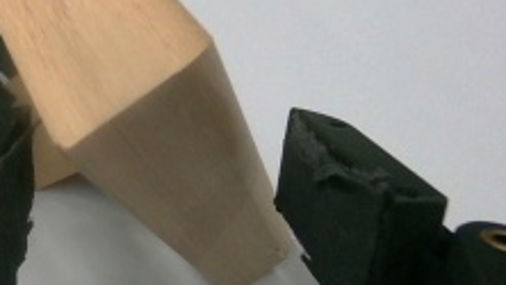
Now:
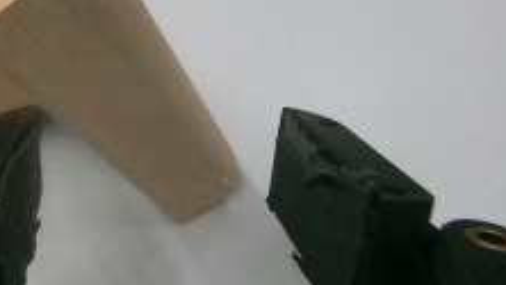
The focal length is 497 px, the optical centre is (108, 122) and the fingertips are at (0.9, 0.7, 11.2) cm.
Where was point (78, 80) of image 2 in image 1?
[164, 180]
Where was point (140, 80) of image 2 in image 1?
[223, 174]
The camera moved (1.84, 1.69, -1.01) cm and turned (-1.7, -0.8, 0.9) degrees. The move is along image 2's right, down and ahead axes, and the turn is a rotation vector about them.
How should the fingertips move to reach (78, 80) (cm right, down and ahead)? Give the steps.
In image 1: (164, 180)
Lens distortion: small
With the camera's turn undone = (164, 180) rotated by (1.7, 0.8, -0.9) degrees = (172, 164)
Parallax in x = 172 - 78 = 94 px
Pixels from centre = 172 - 108 = 64 px
Depth = (focal length × move right - pixels from centre × move ahead) / parallax = (497 × 1.84 - 64 × (-1.01)) / 94 = (914.48 - (-64.64)) / 94 = 979.12 / 94 = 10.4 cm
Right of the camera = (x - centre x) × depth / focal length = (78 - 108) × 10.4 / 497 = -0.6 cm
Down from the camera = (y - centre y) × depth / focal length = (80 - 122) × 10.4 / 497 = -0.9 cm
Offset = (right, down, depth) - fingertips = (-0.6, -0.9, 10.4) - (0.9, 0.7, 11.2) = (-1.5, -1.6, -0.8) cm
If I closed now, would that point be between the fingertips? maybe
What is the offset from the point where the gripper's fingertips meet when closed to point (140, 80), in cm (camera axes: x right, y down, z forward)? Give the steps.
In image 1: (223, 174)
Lens distortion: small
With the camera's turn undone = (223, 174) rotated by (1.7, 0.8, -0.9) degrees = (231, 157)
Parallax in x = 231 - 140 = 91 px
Pixels from centre = 231 - 108 = 123 px
Depth = (focal length × move right - pixels from centre × move ahead) / parallax = (497 × 1.84 - 123 × (-1.01)) / 91 = (914.48 - (-124.23)) / 91 = 1038.71 / 91 = 11.4 cm
Right of the camera = (x - centre x) × depth / focal length = (140 - 108) × 11.4 / 497 = 0.7 cm
Down from the camera = (y - centre y) × depth / focal length = (80 - 122) × 11.4 / 497 = -1.0 cm
Offset = (right, down, depth) - fingertips = (0.7, -1.0, 11.4) - (0.9, 0.7, 11.2) = (-0.2, -1.7, 0.2) cm
If I closed now, would that point be between the fingertips? maybe
